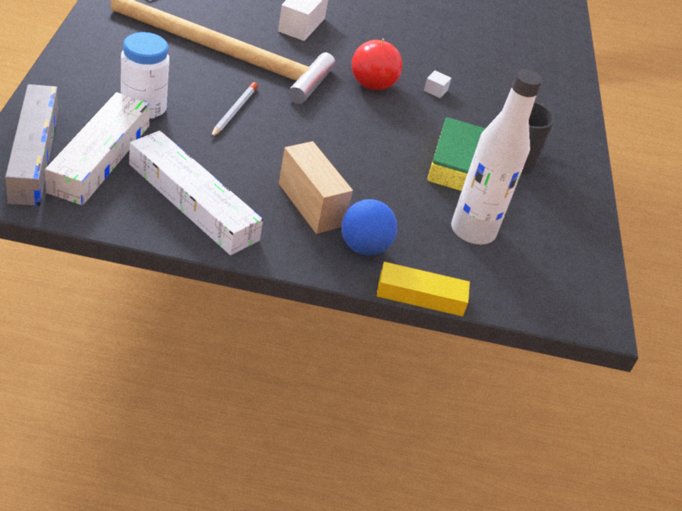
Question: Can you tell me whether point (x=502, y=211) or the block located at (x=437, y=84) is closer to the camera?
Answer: Point (x=502, y=211)

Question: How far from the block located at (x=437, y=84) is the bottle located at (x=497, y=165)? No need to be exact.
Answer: 0.3 m

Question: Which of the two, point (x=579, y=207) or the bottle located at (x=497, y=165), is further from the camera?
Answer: Point (x=579, y=207)

